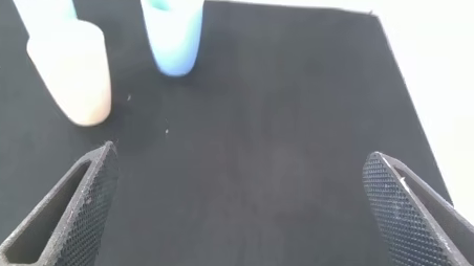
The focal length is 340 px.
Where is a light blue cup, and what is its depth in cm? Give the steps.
Pixel: (178, 52)
Edge pixels: (147, 33), (200, 33)
Size in pixels = 200 − 147 = 53 px
Physical size ≈ 7.0 cm
Depth = focal length × physical size / size in pixels = 340 × 7.0 / 53 = 44.9 cm
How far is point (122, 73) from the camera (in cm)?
48.7
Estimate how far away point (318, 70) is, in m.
0.518
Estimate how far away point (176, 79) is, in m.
0.488
